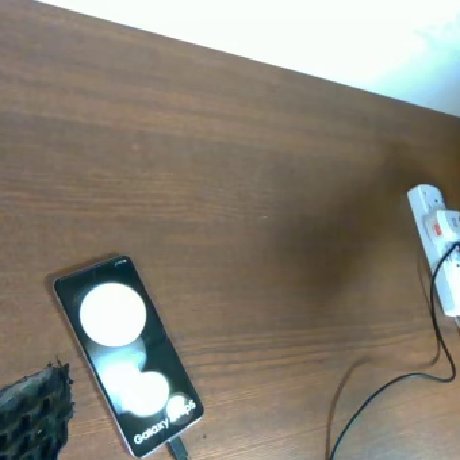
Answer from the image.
> How much reach is still needed along the approach axis to get level with the phone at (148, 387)? Answer in a sentence.
Ignoring sideways offset, the phone is ahead of the fingertips along the tool axis by 21.4cm.
> Where does the phone sit laterally compared with the fingertips? Answer in a sentence.
The left-right offset of the phone with respect to the end effector is 11.6cm to the left.
